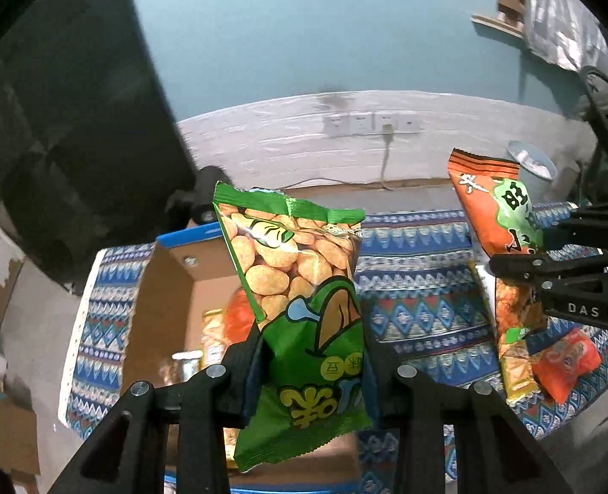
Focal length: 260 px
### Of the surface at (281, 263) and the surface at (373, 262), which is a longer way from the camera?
The surface at (373, 262)

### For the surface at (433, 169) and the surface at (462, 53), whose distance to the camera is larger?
The surface at (433, 169)

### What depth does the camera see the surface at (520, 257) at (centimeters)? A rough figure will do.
About 13 cm

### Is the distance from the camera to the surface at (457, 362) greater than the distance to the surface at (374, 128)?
No

